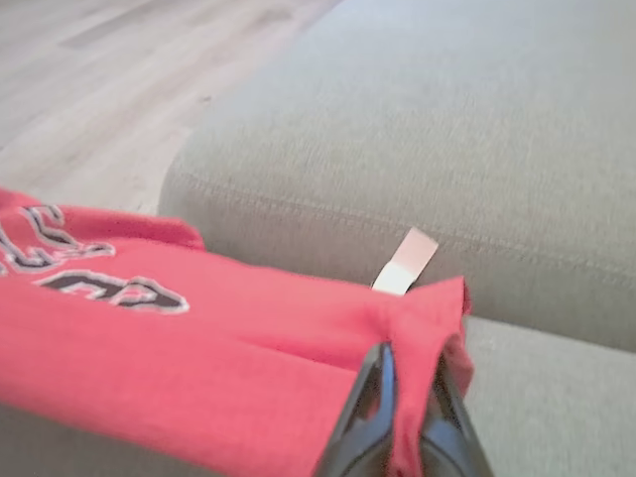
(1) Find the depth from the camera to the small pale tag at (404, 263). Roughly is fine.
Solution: About 38 centimetres.
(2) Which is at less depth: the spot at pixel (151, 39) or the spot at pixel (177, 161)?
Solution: The spot at pixel (177, 161) is nearer.
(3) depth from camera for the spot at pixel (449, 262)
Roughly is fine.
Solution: 37 centimetres from the camera.
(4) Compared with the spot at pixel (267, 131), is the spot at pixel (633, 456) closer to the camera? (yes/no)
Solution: yes
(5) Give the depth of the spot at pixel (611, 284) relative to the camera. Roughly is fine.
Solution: 33 centimetres or so.
